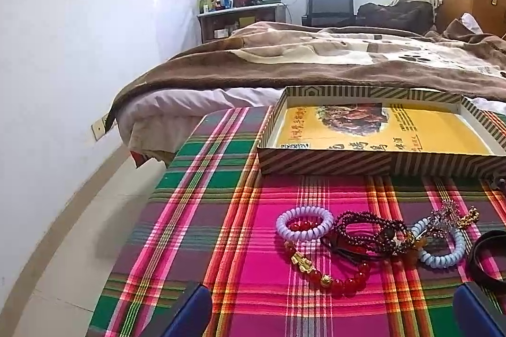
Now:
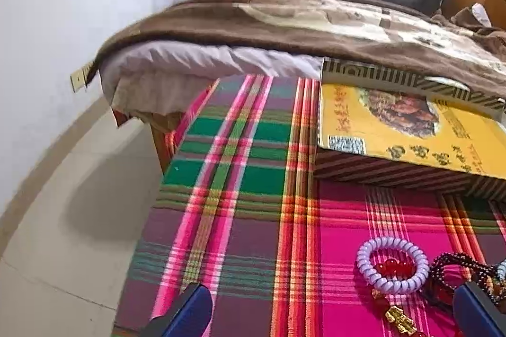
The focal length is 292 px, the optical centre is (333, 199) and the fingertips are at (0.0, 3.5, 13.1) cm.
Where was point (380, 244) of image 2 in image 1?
[299, 211]
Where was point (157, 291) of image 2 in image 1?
[140, 251]
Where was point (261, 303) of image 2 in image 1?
[204, 253]
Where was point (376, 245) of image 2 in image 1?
[295, 212]
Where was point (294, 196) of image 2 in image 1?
[243, 187]
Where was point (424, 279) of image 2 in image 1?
[324, 231]
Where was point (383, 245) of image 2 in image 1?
[301, 212]
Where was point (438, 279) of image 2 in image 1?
[340, 232]
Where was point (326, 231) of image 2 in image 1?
[262, 207]
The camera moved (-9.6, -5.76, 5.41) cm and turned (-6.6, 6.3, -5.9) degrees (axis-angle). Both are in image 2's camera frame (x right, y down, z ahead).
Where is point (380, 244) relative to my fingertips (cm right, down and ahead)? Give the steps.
Match in image 1: (299, 211)
Lens distortion: small
Without the rotation = (299, 211) rotated by (6.6, -6.3, 5.9) degrees = (266, 172)
Parallax in x = 266 - 380 = -114 px
Pixels from centre = 266 - 333 = -67 px
Depth = (focal length · move right - pixels from centre · move ahead) / parallax = (292 · (-9.6) - (-67) · 5.41) / (-114) = (-2803.2 - (-362.47)) / (-114) = -2440.73 / (-114) = 21.4 cm
Right of the camera = (x - centre x) · depth / focal length = (380 - 333) · 21.4 / 292 = 3.4 cm
Down from the camera = (y - centre y) · depth / focal length = (244 - 199) · 21.4 / 292 = 3.3 cm
From the fingertips = (right, down, depth) - fingertips = (3.4, 3.3, 21.4) - (0.0, 3.5, 13.1) = (3.4, -0.2, 8.3) cm
Between the fingers? no
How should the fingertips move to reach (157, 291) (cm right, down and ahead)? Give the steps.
Match in image 1: (140, 251)
Lens distortion: too large to triangulate
Depth by eye ≈ 15.9 cm
Right of the camera ≈ -11.5 cm
Down from the camera ≈ 6.0 cm
From the fingertips = (right, down, depth) - fingertips = (-11.5, 6.0, 15.9) - (0.0, 3.5, 13.1) = (-11.5, 2.5, 2.8) cm
Between the fingers? no
